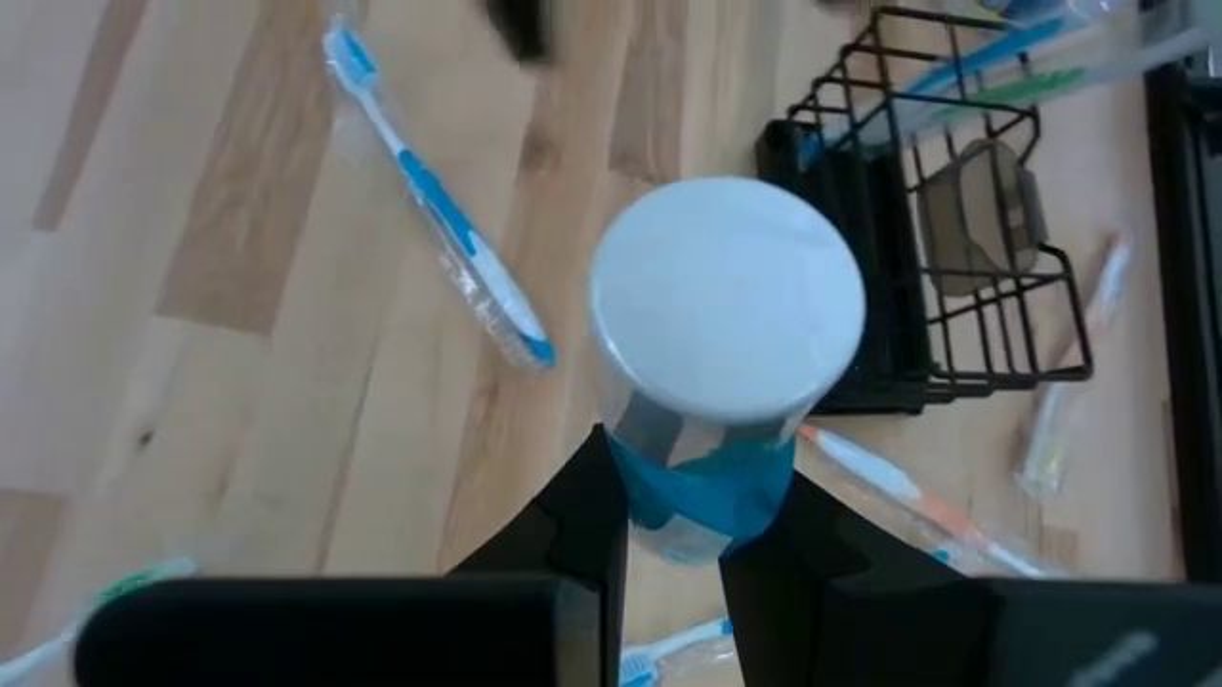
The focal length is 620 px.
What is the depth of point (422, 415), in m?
0.268
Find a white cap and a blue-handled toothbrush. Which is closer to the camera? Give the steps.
White cap: pixel (728, 294), depth ≈ 5.3 cm
Blue-handled toothbrush: pixel (499, 302), depth ≈ 27.9 cm
Depths: 5.3 < 27.9
Closer to the camera: white cap
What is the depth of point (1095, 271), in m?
0.371
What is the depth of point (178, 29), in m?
0.280
